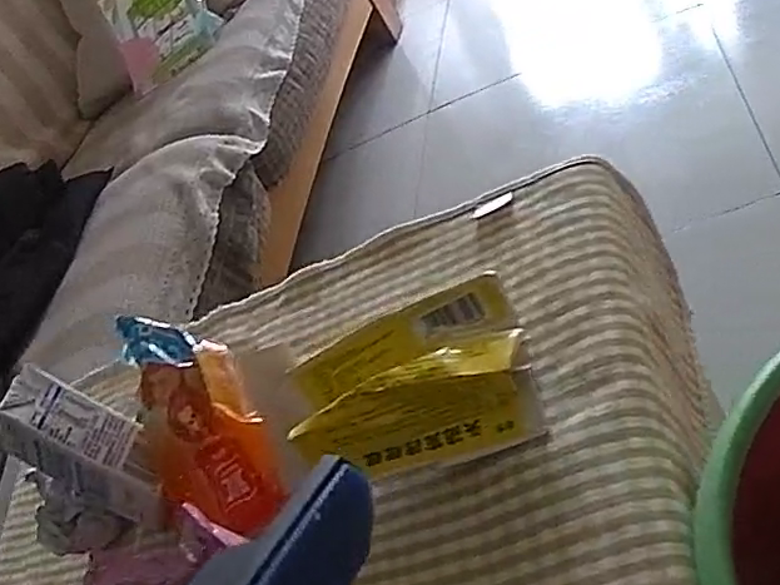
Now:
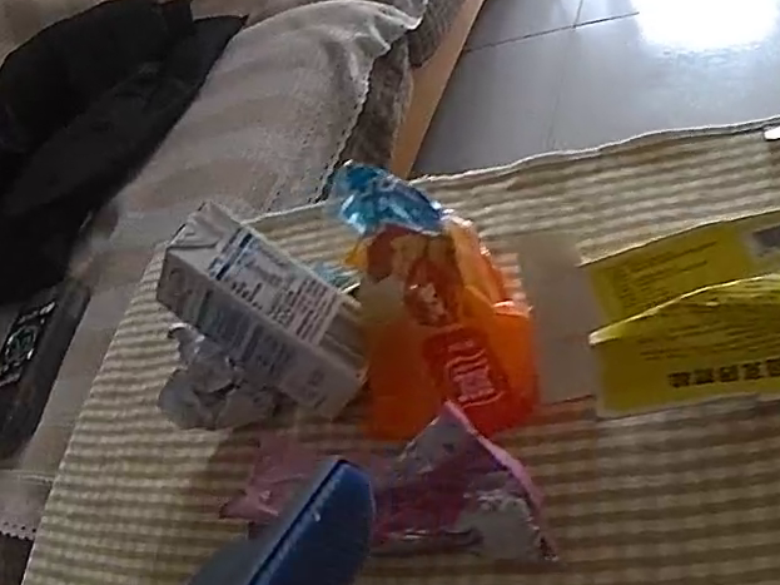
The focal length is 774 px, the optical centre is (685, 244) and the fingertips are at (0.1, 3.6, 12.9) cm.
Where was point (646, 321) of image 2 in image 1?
[330, 413]
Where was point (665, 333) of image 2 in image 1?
[347, 421]
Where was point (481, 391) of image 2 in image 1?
[240, 490]
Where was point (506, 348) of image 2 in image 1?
[255, 451]
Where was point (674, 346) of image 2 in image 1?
[358, 431]
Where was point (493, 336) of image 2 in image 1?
[245, 442]
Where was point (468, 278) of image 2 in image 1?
[216, 396]
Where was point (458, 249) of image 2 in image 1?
[207, 373]
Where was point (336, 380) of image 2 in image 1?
[142, 497]
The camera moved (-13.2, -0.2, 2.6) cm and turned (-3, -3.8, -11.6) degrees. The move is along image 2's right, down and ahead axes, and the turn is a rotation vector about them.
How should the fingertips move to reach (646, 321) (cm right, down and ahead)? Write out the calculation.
Match in image 1: (330, 413)
Lens distortion: too large to triangulate
Depth ≈ 29.7 cm
Right of the camera = (x - centre x) × depth / focal length = (646 - 685) × 29.7 / 774 = -1.5 cm
Down from the camera = (y - centre y) × depth / focal length = (321 - 244) × 29.7 / 774 = 3.0 cm
From the fingertips = (right, down, depth) - fingertips = (-1.5, 3.0, 29.7) - (0.1, 3.6, 12.9) = (-1.6, -0.6, 16.8) cm
Between the fingers? no
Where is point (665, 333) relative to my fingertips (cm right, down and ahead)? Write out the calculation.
Match in image 1: (347, 421)
Lens distortion: too large to triangulate
Depth ≈ 29.8 cm
Right of the camera = (x - centre x) × depth / focal length = (665 - 685) × 29.8 / 774 = -0.8 cm
Down from the camera = (y - centre y) × depth / focal length = (333 - 244) × 29.8 / 774 = 3.4 cm
From the fingertips = (right, down, depth) - fingertips = (-0.8, 3.4, 29.8) - (0.1, 3.6, 12.9) = (-0.9, -0.2, 16.9) cm
Between the fingers? no
